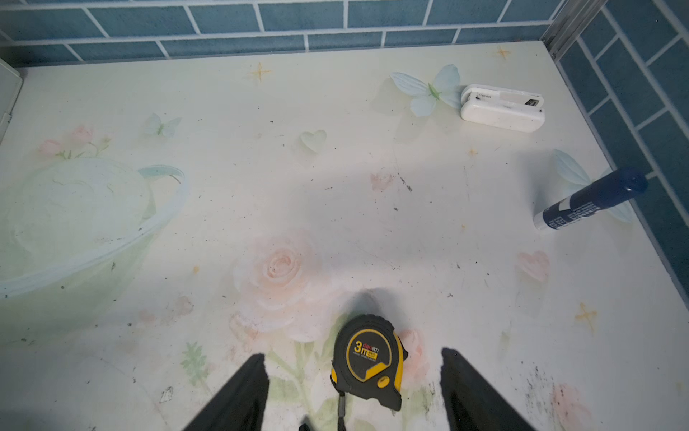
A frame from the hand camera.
the tape measure seen at 369,353 left-right relation to gripper:
Right.
Fingers up or down in cam image for the blue glue stick seen at 623,184:
Up.
fingertip plane to the blue glue stick seen at 623,184:
14 cm.
remaining stroke from the fingertips to the tape measure seen at 369,353:
8 cm.
